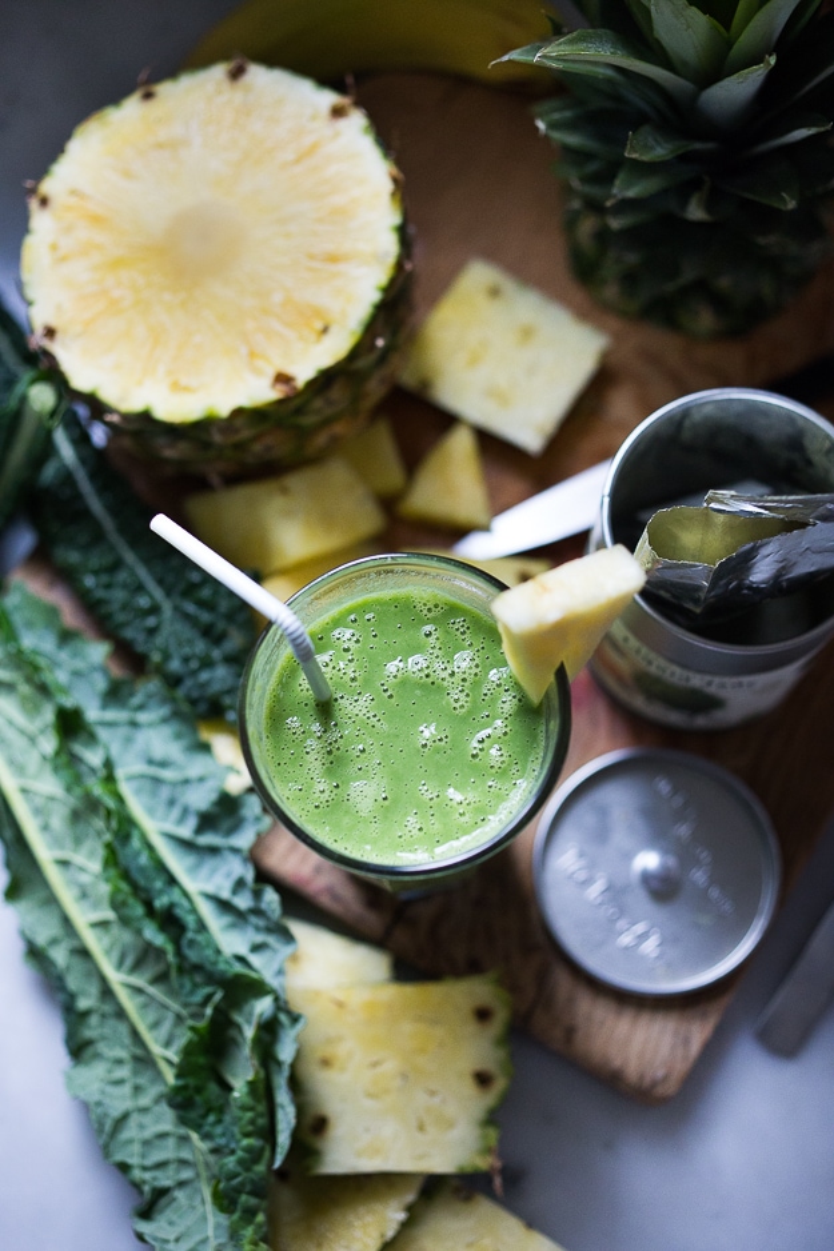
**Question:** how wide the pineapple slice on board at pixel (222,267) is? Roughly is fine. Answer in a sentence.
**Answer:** A grasp on the pineapple slice on board at pixel (222,267) requires a jaw opening of about 12 centimetres.

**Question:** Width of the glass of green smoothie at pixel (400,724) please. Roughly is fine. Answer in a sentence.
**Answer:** The span of the glass of green smoothie at pixel (400,724) from edge to edge is 9 centimetres.

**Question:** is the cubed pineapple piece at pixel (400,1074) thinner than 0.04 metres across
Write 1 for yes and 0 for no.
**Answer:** 0

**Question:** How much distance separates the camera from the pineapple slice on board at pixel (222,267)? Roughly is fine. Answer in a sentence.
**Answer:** The pineapple slice on board at pixel (222,267) has a depth from the camera of 50 centimetres.

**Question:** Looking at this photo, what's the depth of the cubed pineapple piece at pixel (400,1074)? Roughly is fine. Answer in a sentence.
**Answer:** In this image, the depth of the cubed pineapple piece at pixel (400,1074) is roughly 51 centimetres.

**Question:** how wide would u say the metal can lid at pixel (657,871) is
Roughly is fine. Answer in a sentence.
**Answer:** The real-world width of the metal can lid at pixel (657,871) is close to 8 centimetres.

